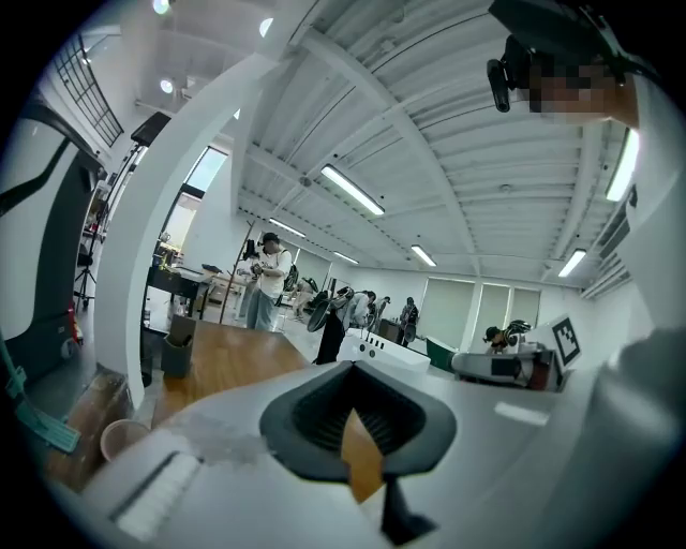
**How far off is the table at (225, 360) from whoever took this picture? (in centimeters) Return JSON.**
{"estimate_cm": 48.4}

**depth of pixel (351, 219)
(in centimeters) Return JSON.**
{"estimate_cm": 308.3}

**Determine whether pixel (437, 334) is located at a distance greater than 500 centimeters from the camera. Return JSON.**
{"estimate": false}

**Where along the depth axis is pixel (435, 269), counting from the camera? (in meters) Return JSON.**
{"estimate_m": 4.336}

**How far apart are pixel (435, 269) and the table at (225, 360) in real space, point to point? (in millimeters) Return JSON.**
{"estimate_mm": 4929}

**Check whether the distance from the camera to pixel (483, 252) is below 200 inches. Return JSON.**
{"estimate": true}

